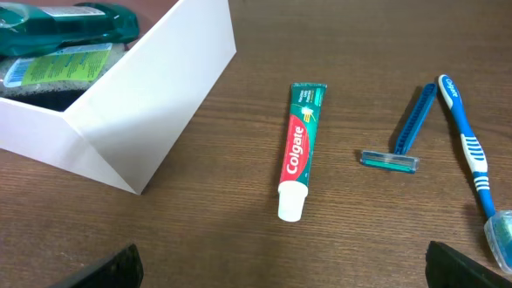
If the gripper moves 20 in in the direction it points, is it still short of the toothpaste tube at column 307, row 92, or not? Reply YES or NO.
NO.

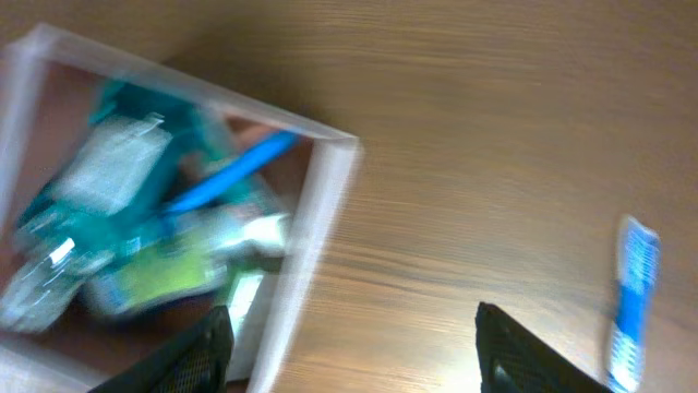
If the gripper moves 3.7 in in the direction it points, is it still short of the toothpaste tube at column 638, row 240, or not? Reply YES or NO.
YES.

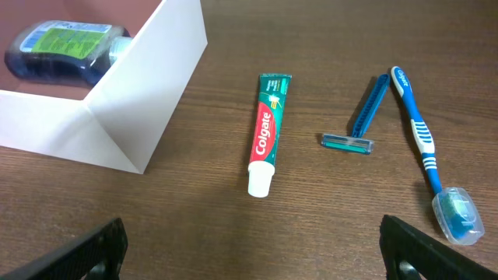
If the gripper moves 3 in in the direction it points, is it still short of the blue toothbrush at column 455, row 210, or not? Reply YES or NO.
NO.

